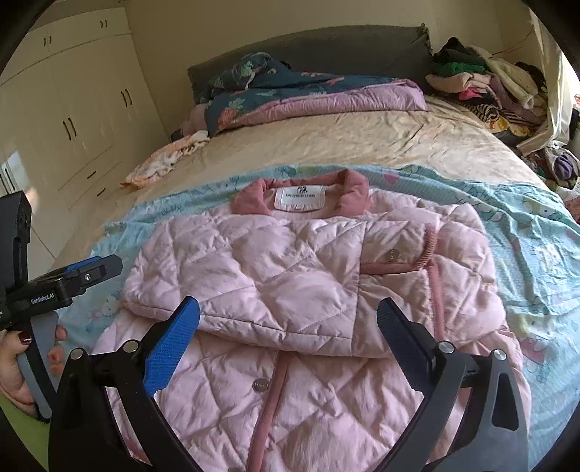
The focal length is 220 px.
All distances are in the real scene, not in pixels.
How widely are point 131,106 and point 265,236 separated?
2.695 meters

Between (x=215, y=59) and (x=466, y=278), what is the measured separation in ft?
7.613

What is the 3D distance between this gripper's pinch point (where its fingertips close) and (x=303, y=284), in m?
0.075

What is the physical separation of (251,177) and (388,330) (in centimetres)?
48.0

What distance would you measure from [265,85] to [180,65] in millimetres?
1468

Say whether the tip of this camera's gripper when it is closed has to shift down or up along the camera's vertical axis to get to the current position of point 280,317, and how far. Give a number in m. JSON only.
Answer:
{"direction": "down", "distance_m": 0.032}

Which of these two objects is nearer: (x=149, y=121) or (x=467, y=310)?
(x=467, y=310)

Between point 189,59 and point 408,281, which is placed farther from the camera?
point 189,59

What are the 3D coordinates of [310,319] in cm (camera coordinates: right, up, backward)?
(1.8, -6.8, -17.8)

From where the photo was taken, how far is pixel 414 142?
0.549m

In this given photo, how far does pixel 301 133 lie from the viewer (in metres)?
0.786

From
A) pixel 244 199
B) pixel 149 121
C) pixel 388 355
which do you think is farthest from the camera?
pixel 149 121

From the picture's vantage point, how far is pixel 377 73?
1263mm

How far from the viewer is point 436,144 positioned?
0.521 m

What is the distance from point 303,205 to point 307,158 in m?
0.260

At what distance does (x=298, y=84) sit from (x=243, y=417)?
137.5 cm

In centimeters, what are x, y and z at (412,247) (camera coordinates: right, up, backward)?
(11.9, -0.9, -19.0)

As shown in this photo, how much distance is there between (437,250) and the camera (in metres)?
0.209

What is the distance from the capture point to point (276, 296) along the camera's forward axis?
19.9cm

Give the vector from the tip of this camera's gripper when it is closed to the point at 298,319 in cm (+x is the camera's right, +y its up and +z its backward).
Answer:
(0.8, -3.2, -5.1)

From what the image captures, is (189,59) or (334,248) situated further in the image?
(189,59)

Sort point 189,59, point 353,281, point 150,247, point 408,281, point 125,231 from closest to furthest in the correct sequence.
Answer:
point 408,281 < point 353,281 < point 150,247 < point 125,231 < point 189,59

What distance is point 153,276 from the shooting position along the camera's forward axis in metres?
0.258

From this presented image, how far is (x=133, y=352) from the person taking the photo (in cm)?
6.0

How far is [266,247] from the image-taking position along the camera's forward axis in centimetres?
24.1

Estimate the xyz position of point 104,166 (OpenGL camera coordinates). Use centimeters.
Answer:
(-180.3, 70.0, -154.1)

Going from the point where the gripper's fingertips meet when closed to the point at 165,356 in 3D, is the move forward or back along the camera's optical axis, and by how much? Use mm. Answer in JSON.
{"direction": "back", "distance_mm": 58}
